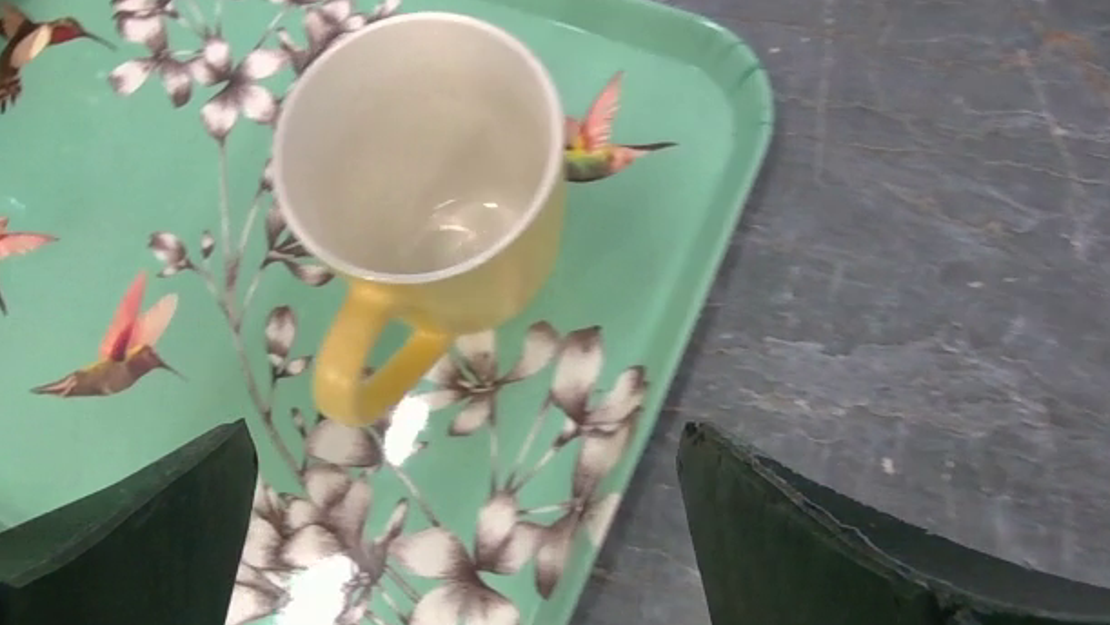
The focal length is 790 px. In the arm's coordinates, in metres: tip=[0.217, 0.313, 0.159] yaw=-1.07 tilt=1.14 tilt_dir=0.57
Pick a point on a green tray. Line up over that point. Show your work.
Green tray: pixel (429, 520)
Where the gripper would land: (531, 492)
Gap right in the image ≈ -0.038 m
Gap up in the image ≈ -0.010 m
Image right, in the arm's axes = (cos(yaw), sin(yaw)) = (cos(-1.07), sin(-1.07)) = (0.480, -0.877)
Image up, in the arm's axes = (-sin(yaw), cos(yaw)) = (0.877, 0.480)
Move = gap right * image right + gap up * image up = -0.038 * (0.480, -0.877) + (-0.010) * (0.877, 0.480) = (-0.027, 0.029) m
New position = tip + move = (0.217, 0.313) + (-0.027, 0.029) = (0.190, 0.342) m
Length of the move = sqrt((-0.027)^2 + 0.029^2) = 0.040 m
Lined up to begin with (within 0.02 m)? 0.040 >= 0.02, so no
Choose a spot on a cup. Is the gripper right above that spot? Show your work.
Cup: pixel (420, 188)
Where the gripper would land: (531, 492)
Gap right in the image ≈ -0.037 m
Gap up in the image ≈ 0.111 m
Image right, in the arm's axes = (cos(yaw), sin(yaw)) = (cos(-1.07), sin(-1.07)) = (0.480, -0.877)
Image up, in the arm's axes = (-sin(yaw), cos(yaw)) = (0.877, 0.480)
Move = gap right * image right + gap up * image up = -0.037 * (0.480, -0.877) + 0.111 * (0.877, 0.480) = (0.080, 0.086) m
New position = tip + move = (0.217, 0.313) + (0.080, 0.086) = (0.297, 0.399) m
Length of the move = sqrt(0.080^2 + 0.086^2) = 0.117 m
Lined up (within 0.02 m)? 0.117 >= 0.02, so no
